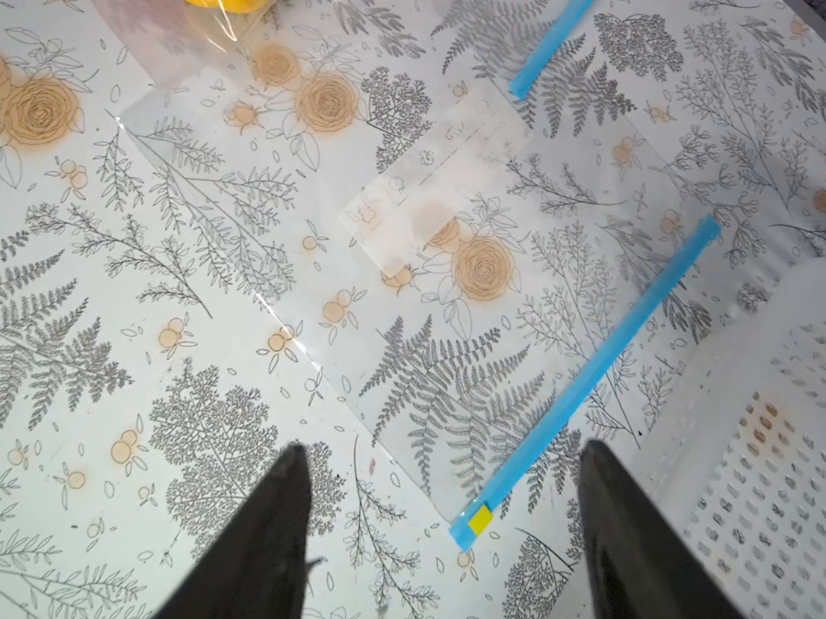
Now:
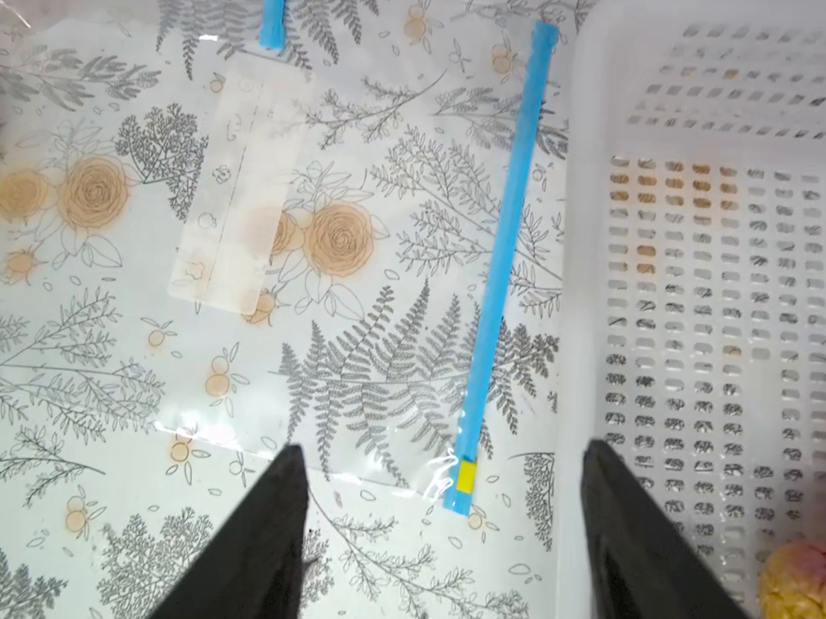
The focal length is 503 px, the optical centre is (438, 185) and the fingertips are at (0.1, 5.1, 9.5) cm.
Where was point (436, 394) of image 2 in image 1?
[488, 438]
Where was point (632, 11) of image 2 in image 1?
out of view
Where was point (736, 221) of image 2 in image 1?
[775, 468]
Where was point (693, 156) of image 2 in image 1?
[770, 395]
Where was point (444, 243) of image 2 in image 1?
[556, 328]
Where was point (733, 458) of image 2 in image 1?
out of view
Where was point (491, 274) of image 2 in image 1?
[578, 377]
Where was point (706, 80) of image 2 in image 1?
[825, 354]
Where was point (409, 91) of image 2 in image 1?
[592, 196]
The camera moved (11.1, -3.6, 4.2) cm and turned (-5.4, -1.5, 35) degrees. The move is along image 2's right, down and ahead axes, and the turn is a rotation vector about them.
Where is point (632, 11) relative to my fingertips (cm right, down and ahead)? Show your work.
Same point in image 1: out of view, so can't triangulate
Depth by eye ~ 21.2 cm
Right of the camera ~ 8.2 cm
Down from the camera ~ -6.8 cm
From the fingertips = (right, down, depth) - fingertips = (8.2, -6.8, 21.2) - (0.1, 5.1, 9.5) = (8.1, -11.9, 11.7) cm
Between the fingers? no
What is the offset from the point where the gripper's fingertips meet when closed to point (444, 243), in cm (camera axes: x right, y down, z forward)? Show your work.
Same point in image 1: (556, 328)
Lens distortion: small
Corrected for the turn = (556, 328) rotated by (5.4, 1.5, -35) degrees = (614, 186)
Disparity in x = 614 - 444 = 170 px
Pixels from centre = 614 - 438 = 176 px
Depth = (focal length * move right - pixels from centre * move ahead) / disparity = (503 * 11.1 - 176 * 4.2) / 170 = (5583.3 - 739.2) / 170 = 4844.1 / 170 = 28.5 cm
Right of the camera ~ 0.3 cm
Down from the camera ~ 3.1 cm
From the fingertips = (right, down, depth) - fingertips = (0.3, 3.1, 28.5) - (0.1, 5.1, 9.5) = (0.2, -2.0, 19.0) cm
Between the fingers? no
